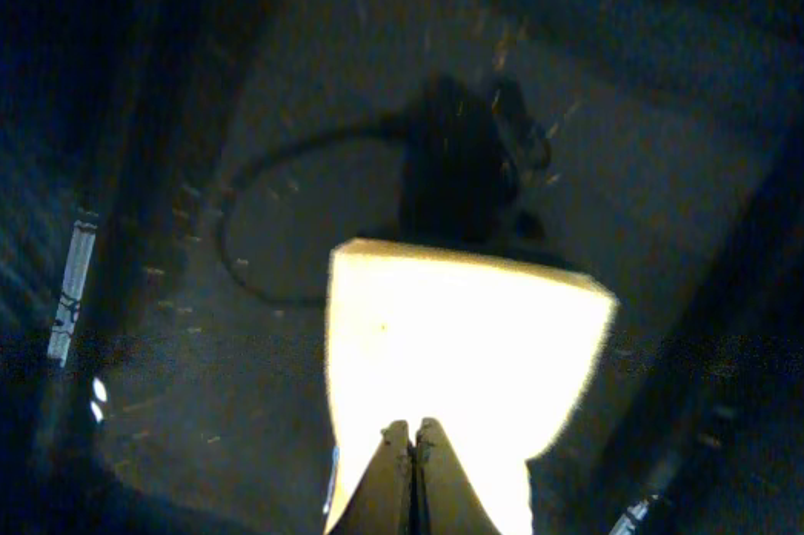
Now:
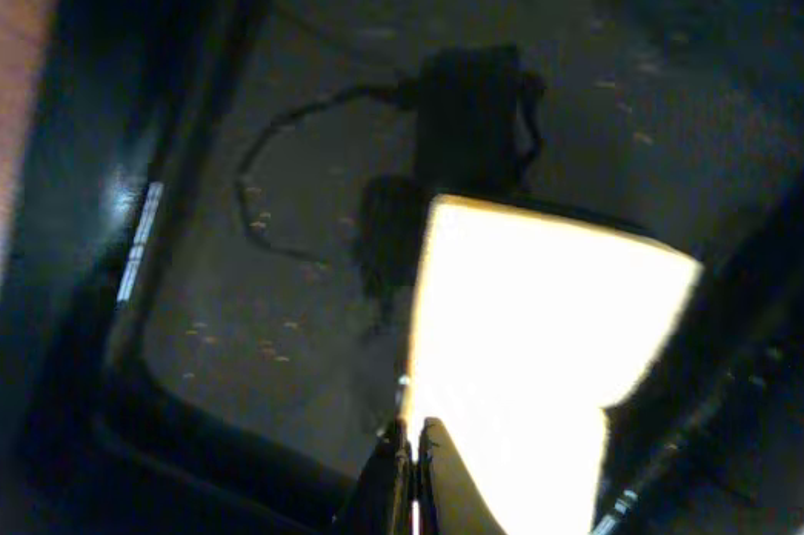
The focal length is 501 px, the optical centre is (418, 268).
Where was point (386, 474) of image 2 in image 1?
on the gripper
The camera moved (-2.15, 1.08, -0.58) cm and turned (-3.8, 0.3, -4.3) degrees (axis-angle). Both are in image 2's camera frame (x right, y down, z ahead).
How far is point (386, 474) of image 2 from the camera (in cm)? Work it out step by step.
Match in image 1: it moves with the camera, so can't triangulate
Depth ≈ 7.2 cm
